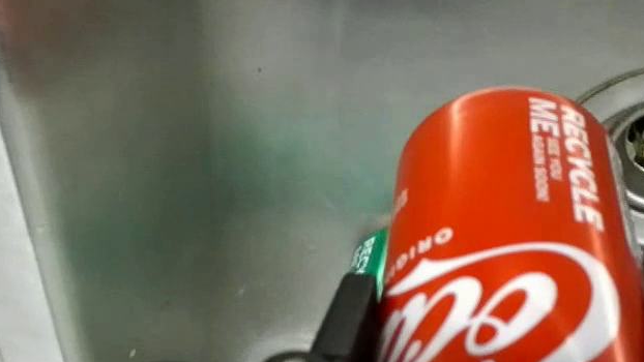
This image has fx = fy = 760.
Q1. Could you estimate how far pixel (421,59) is from the camera?
A) 27 cm
B) 44 cm
A1. A

Q2. Need depth of pixel (597,162) from the camera.
A) 24 cm
B) 16 cm
A2. B

Q3. If I drew a straight line from pixel (199,277) to pixel (93,202), how long would it be?
A) 17 cm
B) 8 cm
C) 4 cm
D) 33 cm
A3. B

Q4. nearer the camera? pixel (574,297) or pixel (93,202)
A) pixel (574,297)
B) pixel (93,202)
A4. A

Q5. Pixel (199,277) is how far from the camera?
A) 134 cm
B) 62 cm
C) 28 cm
A5. C

Q6. Compare the depth of pixel (545,227) and pixel (163,96). Which is farther?
A) pixel (545,227)
B) pixel (163,96)
A6. B

Q7. Between pixel (163,96) and pixel (574,297), what's the distance?
A) 65 cm
B) 14 cm
C) 31 cm
D) 7 cm
A7. B

